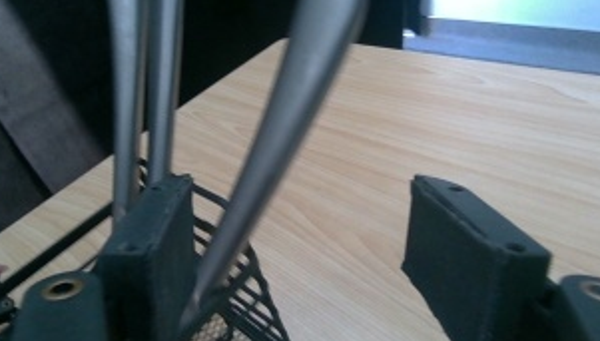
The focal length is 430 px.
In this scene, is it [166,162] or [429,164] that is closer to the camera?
[166,162]

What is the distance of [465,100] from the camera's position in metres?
0.422

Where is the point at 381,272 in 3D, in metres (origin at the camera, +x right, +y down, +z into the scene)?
(0.053, 0.067, 0.289)

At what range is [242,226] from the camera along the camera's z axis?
0.406 ft

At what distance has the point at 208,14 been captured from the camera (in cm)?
136.5

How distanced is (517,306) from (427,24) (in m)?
2.057

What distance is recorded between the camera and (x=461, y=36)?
1.868 m

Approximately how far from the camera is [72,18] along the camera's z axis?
1.055m

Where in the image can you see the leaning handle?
[282,124]

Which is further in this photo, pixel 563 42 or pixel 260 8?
pixel 563 42

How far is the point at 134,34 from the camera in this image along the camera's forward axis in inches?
6.06

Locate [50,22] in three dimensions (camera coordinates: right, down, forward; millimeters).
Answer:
(-612, -363, 1022)

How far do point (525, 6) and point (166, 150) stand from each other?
185.0 centimetres

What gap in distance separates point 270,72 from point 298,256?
0.306 meters

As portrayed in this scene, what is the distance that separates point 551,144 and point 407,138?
109 mm

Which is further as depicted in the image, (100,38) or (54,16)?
(100,38)

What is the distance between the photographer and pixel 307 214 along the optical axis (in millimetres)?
344

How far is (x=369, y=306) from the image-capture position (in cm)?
27.1
